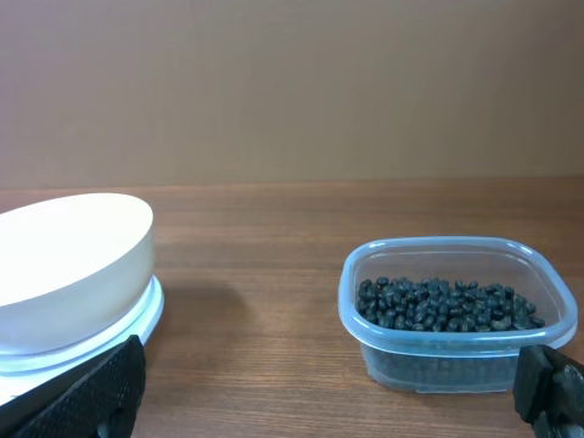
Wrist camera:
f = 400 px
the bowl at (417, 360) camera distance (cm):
26.2
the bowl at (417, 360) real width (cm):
15.5
